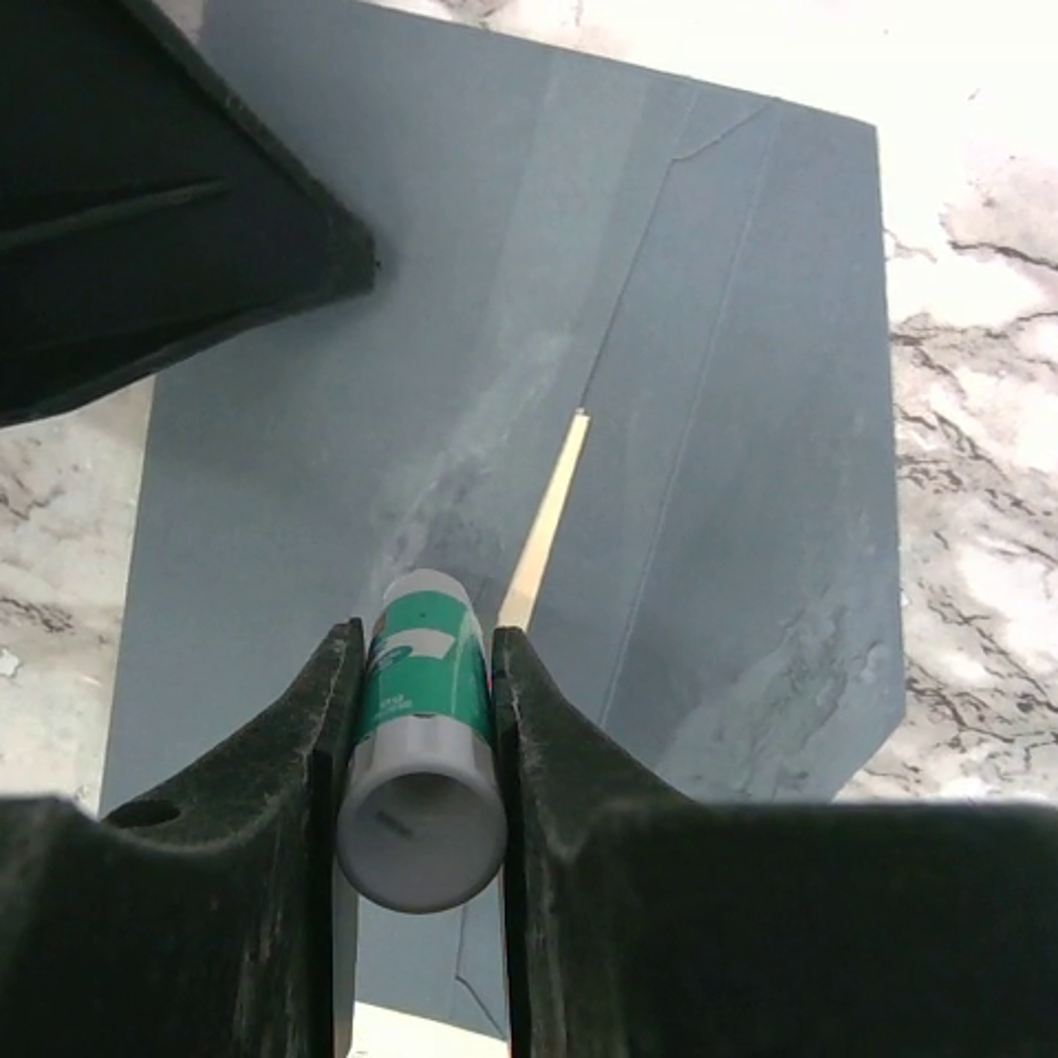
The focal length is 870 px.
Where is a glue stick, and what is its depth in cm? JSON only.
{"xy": [422, 832], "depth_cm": 9.8}
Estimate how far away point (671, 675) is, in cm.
19.3
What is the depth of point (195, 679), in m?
0.200
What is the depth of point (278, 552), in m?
0.191
